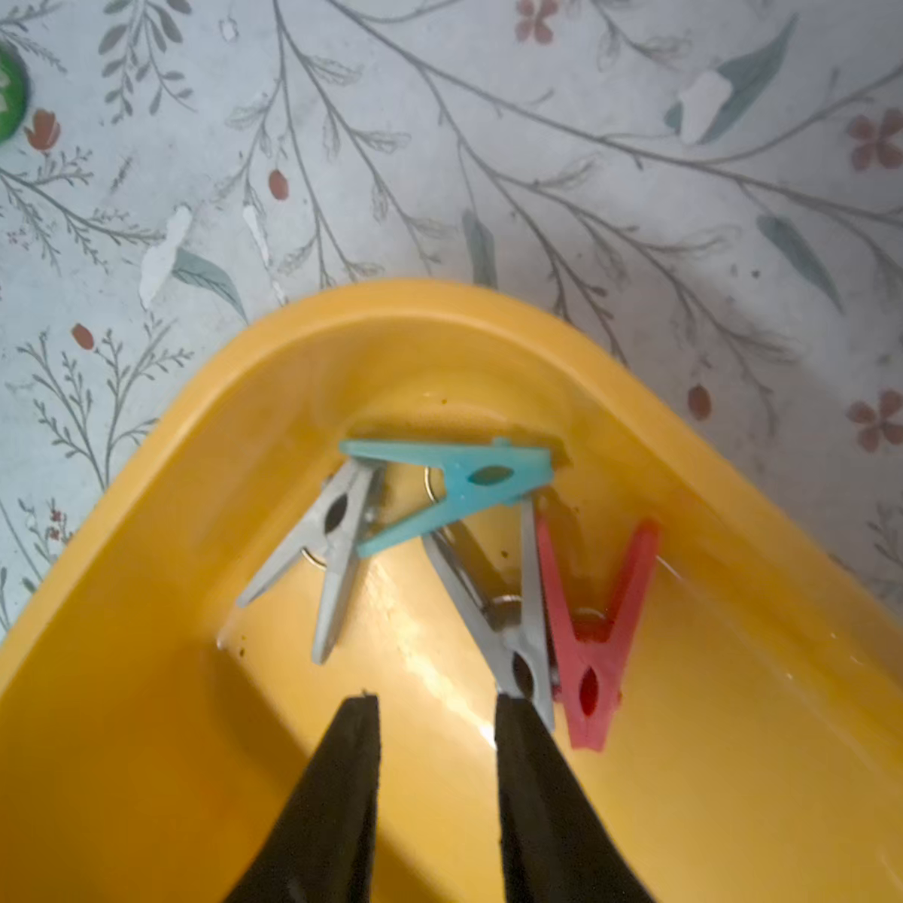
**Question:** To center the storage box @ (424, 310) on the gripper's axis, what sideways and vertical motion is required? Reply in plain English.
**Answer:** In the gripper's own frame, pointing the fingers straight at the storage box @ (424, 310) calls for a shift of 2 millimeters left and 70 millimeters up.

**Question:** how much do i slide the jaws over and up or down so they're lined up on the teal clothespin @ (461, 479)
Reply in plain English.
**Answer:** 6 millimeters right and 22 millimeters up in the end effector's frame.

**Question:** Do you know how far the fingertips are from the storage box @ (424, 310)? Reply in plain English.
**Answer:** Roughly 72 millimeters.

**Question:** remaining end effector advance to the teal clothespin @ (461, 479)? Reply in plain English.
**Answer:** The teal clothespin @ (461, 479): 49 millimeters.

